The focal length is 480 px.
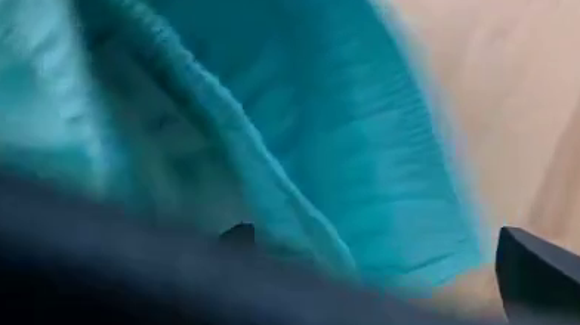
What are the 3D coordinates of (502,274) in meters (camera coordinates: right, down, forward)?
(0.045, 0.023, 0.098)

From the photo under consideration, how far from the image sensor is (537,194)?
0.167 m

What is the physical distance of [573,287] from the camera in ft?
0.239

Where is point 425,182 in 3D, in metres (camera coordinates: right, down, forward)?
(0.047, 0.007, 0.165)

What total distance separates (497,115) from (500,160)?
0.018m

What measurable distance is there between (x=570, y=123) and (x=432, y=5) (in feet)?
0.235

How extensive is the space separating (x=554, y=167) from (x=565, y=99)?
27 millimetres

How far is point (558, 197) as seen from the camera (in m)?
0.165

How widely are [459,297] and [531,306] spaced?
0.082 meters

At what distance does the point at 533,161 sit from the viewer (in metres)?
0.170

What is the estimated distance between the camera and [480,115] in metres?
0.179

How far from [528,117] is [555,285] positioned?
0.114 m

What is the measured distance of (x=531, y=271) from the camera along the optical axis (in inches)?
3.32

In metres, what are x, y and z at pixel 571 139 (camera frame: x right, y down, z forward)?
(0.104, -0.008, 0.170)

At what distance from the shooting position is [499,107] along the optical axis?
0.178 meters

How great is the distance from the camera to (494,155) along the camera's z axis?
0.569ft

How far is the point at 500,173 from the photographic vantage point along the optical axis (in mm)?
171
